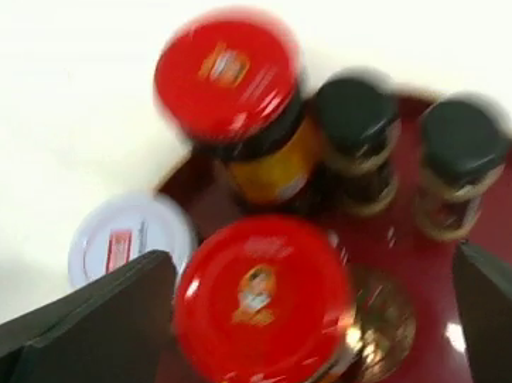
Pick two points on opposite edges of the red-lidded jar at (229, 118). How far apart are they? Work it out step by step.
Actual span: about 5.7 cm
Endpoints: (182, 129), (303, 102)
Apparent span = sqrt((303 - 182)^2 + (129 - 102)^2) = 124 px
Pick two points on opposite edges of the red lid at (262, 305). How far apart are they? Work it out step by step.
Actual span: about 6.6 cm
Endpoints: (180, 341), (344, 271)
Apparent span = sqrt((344 - 180)^2 + (341 - 271)^2) = 178 px
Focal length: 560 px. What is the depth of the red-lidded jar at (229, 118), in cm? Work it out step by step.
Distance = focal length * actual span / apparent span = 560 * 5.7 / 124 = 25.7 cm
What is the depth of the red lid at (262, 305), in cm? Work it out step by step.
Distance = focal length * actual span / apparent span = 560 * 6.6 / 178 = 20.8 cm
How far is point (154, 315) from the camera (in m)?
0.131
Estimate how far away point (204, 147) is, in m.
0.260
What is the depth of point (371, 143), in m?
0.272
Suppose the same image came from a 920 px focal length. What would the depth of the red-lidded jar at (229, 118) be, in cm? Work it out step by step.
Distance = focal length * actual span / apparent span = 920 * 5.7 / 124 = 42.3 cm
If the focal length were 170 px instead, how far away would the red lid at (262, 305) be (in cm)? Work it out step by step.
Distance = focal length * actual span / apparent span = 170 * 6.6 / 178 = 6.3 cm
